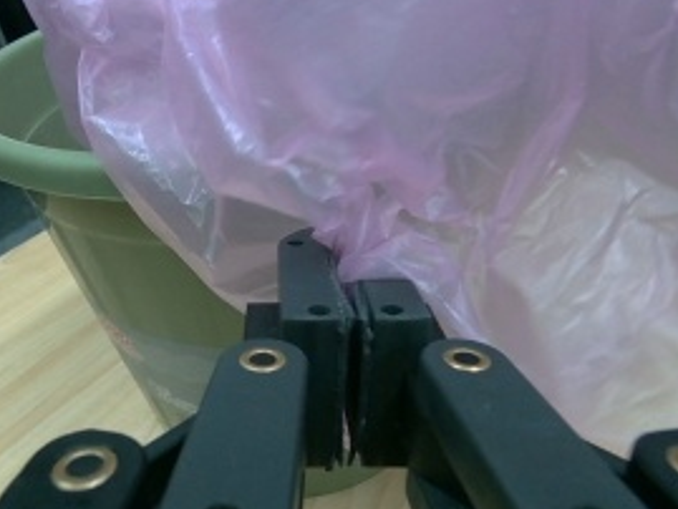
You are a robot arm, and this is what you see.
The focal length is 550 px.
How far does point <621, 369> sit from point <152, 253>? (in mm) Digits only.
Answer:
125
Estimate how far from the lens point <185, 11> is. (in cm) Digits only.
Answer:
11.1
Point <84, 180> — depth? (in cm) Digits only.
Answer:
12.8
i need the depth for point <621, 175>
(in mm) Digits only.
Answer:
113
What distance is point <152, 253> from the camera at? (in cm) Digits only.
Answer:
16.0
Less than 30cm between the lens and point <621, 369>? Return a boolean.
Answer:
true
